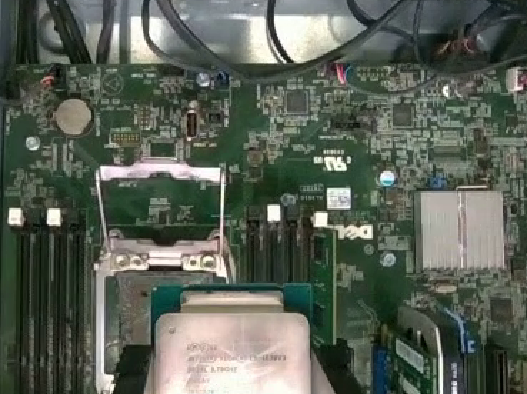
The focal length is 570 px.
Question: The silver heatsink at [459, 231] width, in mm? Roughly is fine. Just the number.
Answer: 47

Question: What is the depth value of the silver heatsink at [459, 231], in mm? Roughly is fine. Just the number.
Answer: 298

Question: From the camera, how far is the cpu cover at [160, 170], in mm? Roughly is fine. Just the number.
Answer: 311

